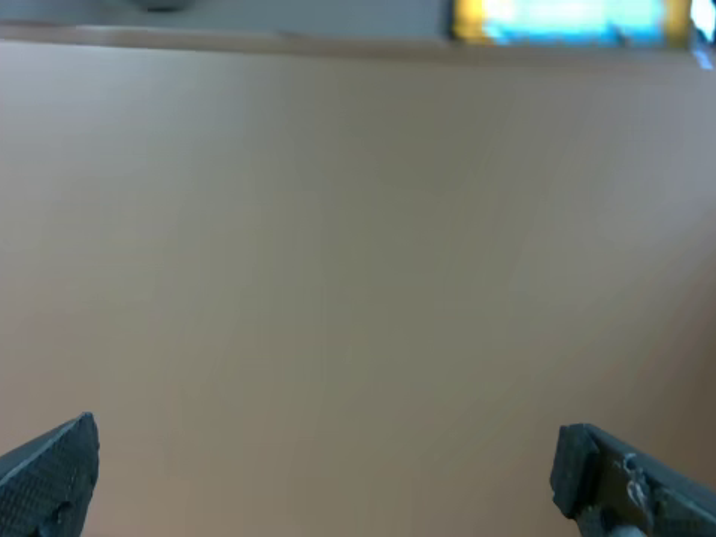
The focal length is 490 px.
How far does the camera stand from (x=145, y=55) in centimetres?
74.8

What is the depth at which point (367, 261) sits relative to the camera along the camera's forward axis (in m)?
0.67

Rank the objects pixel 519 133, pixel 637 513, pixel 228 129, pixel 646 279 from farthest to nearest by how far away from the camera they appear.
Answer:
pixel 228 129 → pixel 519 133 → pixel 646 279 → pixel 637 513

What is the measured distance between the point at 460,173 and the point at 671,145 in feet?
0.88

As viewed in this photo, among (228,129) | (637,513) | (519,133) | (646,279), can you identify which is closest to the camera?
(637,513)

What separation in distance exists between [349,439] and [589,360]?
1.060 ft

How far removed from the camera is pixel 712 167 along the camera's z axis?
2.054ft

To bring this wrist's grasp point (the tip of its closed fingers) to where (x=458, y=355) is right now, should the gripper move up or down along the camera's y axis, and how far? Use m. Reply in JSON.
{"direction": "down", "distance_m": 0.079}

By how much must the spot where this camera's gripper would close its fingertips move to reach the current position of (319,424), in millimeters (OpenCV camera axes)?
(-47, 176, 559)

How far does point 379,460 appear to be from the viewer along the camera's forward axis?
0.64 metres

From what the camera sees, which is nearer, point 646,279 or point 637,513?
point 637,513

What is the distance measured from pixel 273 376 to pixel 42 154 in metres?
0.53

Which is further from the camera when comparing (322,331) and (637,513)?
(322,331)

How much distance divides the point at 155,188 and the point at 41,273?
233mm

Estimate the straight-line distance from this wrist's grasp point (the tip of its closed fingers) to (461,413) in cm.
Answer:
57.5

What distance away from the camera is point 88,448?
0.09 m

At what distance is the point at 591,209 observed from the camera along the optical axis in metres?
0.64

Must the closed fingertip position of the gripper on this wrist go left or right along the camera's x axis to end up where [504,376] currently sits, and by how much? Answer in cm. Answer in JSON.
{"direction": "right", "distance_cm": 19.3}

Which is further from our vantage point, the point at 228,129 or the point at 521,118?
the point at 228,129

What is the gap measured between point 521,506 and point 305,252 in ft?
1.41

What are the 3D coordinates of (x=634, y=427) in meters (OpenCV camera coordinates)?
(0.337, 0.194, 0.603)

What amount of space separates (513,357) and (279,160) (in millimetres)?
422

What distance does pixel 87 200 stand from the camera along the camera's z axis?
738 mm

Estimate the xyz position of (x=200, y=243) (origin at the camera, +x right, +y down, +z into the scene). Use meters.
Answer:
(-0.233, -0.036, 0.706)

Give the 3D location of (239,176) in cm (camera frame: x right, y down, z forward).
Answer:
(-17.6, -13.6, 70.9)

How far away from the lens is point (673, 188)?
2.063 ft

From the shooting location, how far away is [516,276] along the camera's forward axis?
642 mm
